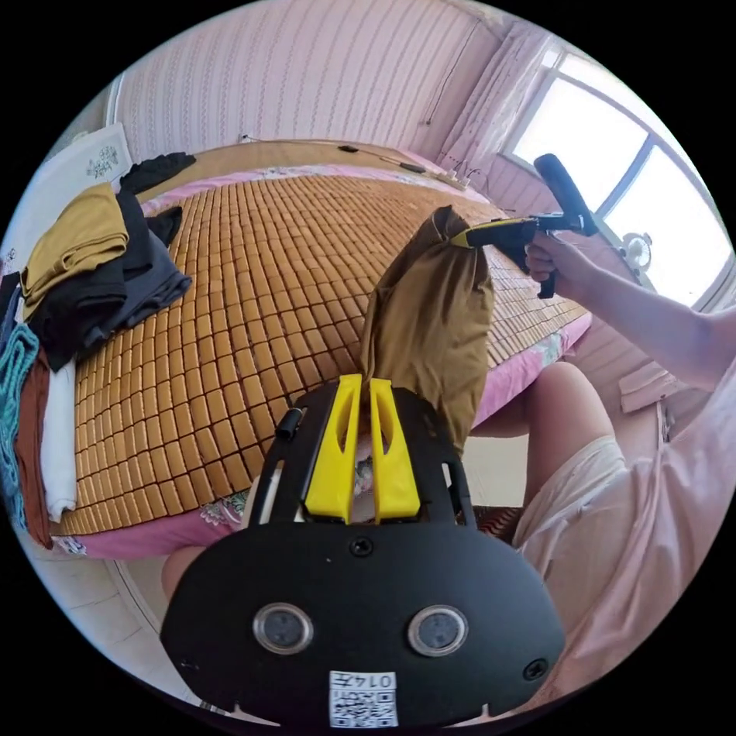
### Calculate the distance from the spot at <414, 202> to the spot at <406, 496>. [cm] A rough figure will do. Don't use digits.
Eighty centimetres.

### distance the spot at <296, 186> and the spot at <186, 340>
[cm] A rough figure will do. Don't use digits.
Fifty-six centimetres.

### Is the spot at <406, 496> in excess of 3 centimetres from the lens?
Yes.

### What's the distance between the spot at <267, 220> and the spot at <410, 462> in cm? A rough figure will do. Don't use digits.
Fifty-one centimetres.

### Is the spot at <288, 337> more remote from the camera than the spot at <296, 186>?
No.

### I'd like to know which is nearer the camera: the spot at <410, 462> or the spot at <414, 202>.
The spot at <410, 462>.

